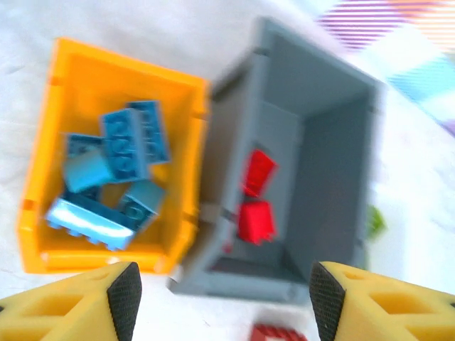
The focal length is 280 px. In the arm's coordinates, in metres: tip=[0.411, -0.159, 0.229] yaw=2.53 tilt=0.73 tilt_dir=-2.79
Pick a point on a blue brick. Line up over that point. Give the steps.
Blue brick: pixel (141, 202)
Spot straight below the gripper: (137, 234)
Gap right in the image: about 0.003 m
Gap up in the image: about 0.028 m
Image right, in the arm's axes = (cos(yaw), sin(yaw)) = (cos(2.53), sin(2.53)) = (-0.819, 0.574)
Image up, in the arm's axes = (-sin(yaw), cos(yaw)) = (-0.574, -0.819)
Move = gap right * image right + gap up * image up = 0.003 * (-0.819, 0.574) + 0.028 * (-0.574, -0.819) = (-0.019, -0.021) m
Target = tip + move = (0.411, -0.159) + (-0.019, -0.021) = (0.392, -0.180) m
Length of the move = sqrt((-0.019)^2 + (-0.021)^2) = 0.028 m
Lined up before moving (within 0.02 m)? 0.028 >= 0.02, so no
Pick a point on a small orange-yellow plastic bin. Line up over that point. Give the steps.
Small orange-yellow plastic bin: pixel (94, 81)
Spot straight below the gripper: (137, 234)
Gap right in the image: about -0.041 m
Gap up in the image: about 0.131 m
Image right, in the arm's axes = (cos(yaw), sin(yaw)) = (cos(2.53), sin(2.53)) = (-0.819, 0.574)
Image up, in the arm's axes = (-sin(yaw), cos(yaw)) = (-0.574, -0.819)
Move = gap right * image right + gap up * image up = -0.041 * (-0.819, 0.574) + 0.131 * (-0.574, -0.819) = (-0.042, -0.131) m
Target = tip + move = (0.411, -0.159) + (-0.042, -0.131) = (0.369, -0.290) m
Length of the move = sqrt((-0.042)^2 + (-0.131)^2) = 0.138 m
Lined up before moving (within 0.02 m)? 0.138 >= 0.02, so no
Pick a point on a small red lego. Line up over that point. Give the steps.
Small red lego: pixel (261, 166)
Spot straight below the gripper: (137, 234)
Gap right in the image: about 0.142 m
Gap up in the image: about 0.070 m
Image right, in the arm's axes = (cos(yaw), sin(yaw)) = (cos(2.53), sin(2.53)) = (-0.819, 0.574)
Image up, in the arm's axes = (-sin(yaw), cos(yaw)) = (-0.574, -0.819)
Move = gap right * image right + gap up * image up = 0.142 * (-0.819, 0.574) + 0.070 * (-0.574, -0.819) = (-0.156, 0.024) m
Target = tip + move = (0.411, -0.159) + (-0.156, 0.024) = (0.255, -0.135) m
Length of the move = sqrt((-0.156)^2 + 0.024^2) = 0.158 m
Lined up before moving (within 0.02 m)? 0.158 >= 0.02, so no
